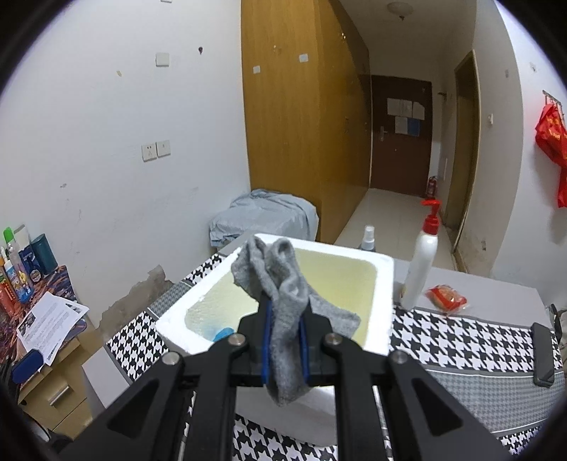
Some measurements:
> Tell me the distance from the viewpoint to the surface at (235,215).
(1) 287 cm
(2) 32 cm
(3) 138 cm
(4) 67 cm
(3)
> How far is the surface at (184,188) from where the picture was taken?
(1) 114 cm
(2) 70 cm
(1)
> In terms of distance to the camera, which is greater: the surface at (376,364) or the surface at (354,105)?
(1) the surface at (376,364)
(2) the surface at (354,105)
(2)
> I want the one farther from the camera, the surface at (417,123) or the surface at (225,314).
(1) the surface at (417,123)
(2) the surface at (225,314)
(1)
